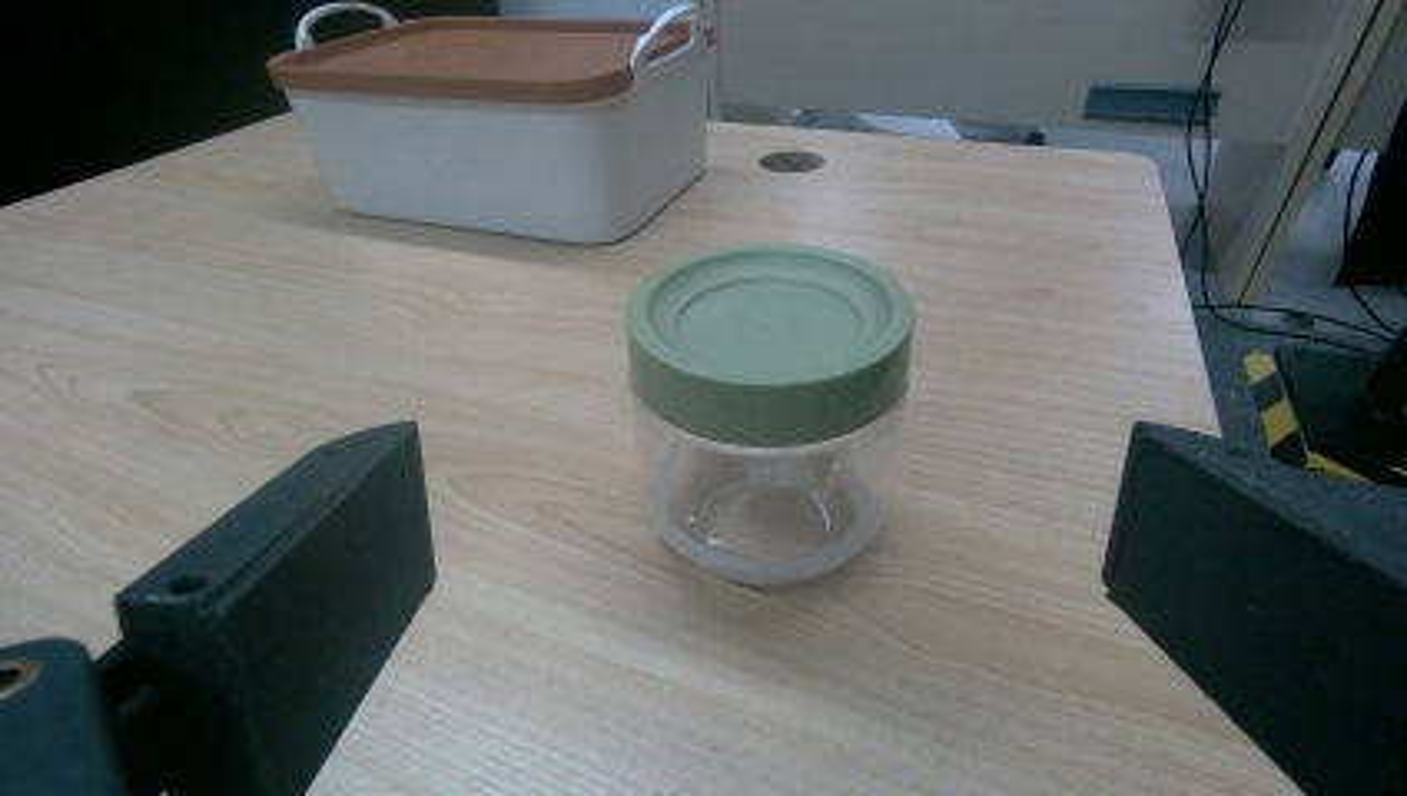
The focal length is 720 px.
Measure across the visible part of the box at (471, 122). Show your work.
Physical span ≈ 32.0 cm
Edge pixels: (300, 122), (705, 122)
Span in pixels = 705 - 300 = 405 px
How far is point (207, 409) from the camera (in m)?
0.390
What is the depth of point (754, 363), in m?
0.222
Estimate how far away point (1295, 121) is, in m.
1.402
